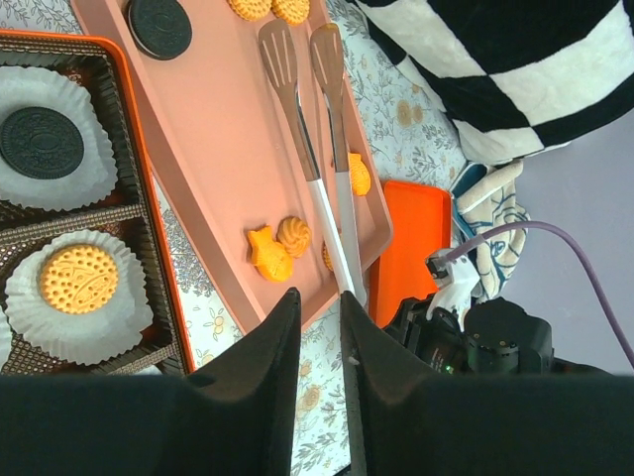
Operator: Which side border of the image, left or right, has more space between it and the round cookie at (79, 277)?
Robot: right
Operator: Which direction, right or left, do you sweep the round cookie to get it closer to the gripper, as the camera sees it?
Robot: right
